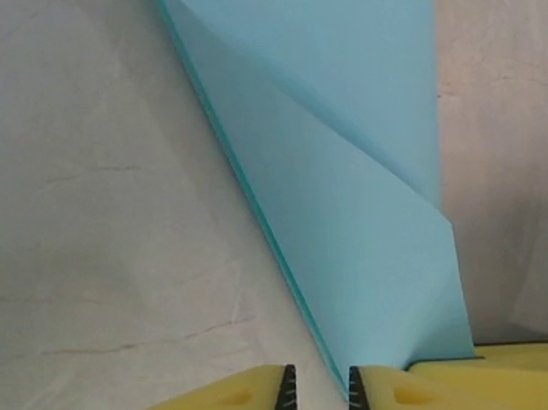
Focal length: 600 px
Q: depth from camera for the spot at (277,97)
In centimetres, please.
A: 12.7 centimetres
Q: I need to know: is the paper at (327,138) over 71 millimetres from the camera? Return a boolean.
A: true
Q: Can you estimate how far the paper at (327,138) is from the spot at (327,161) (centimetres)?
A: 0.5 centimetres
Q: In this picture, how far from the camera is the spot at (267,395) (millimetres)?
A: 80 millimetres
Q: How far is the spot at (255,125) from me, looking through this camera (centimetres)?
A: 12.7 centimetres
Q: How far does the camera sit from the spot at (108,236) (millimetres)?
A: 116 millimetres
